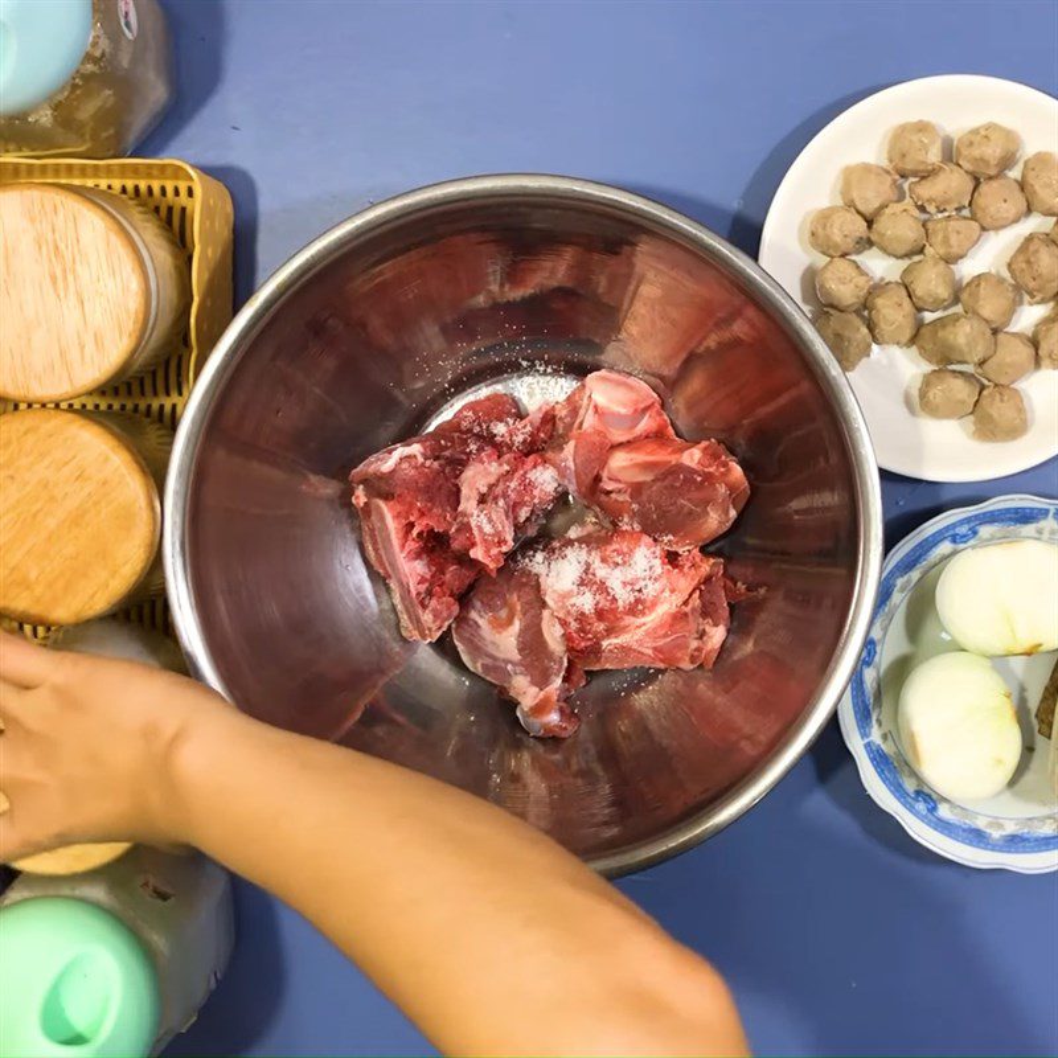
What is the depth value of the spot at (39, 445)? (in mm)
681 mm
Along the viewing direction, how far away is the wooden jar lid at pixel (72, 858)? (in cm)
66.6 cm
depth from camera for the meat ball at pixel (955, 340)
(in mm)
715 mm
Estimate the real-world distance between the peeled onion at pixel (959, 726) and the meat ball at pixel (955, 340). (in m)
0.175 m
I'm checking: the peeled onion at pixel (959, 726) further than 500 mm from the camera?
yes
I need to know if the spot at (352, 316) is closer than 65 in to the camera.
yes
